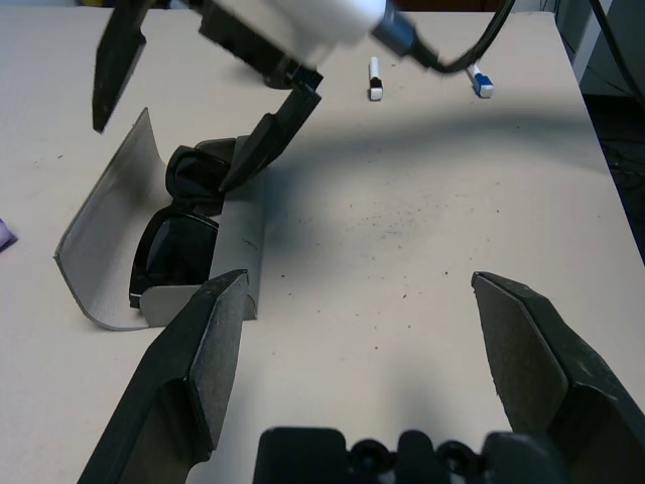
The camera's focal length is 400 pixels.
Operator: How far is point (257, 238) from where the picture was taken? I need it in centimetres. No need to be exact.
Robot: 22 cm.
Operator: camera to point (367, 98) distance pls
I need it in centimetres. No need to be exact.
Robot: 39 cm.
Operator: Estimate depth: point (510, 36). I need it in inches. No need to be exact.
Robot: 19 in.
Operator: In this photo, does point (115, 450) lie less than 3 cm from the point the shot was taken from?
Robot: No.
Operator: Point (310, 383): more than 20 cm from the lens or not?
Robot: No.
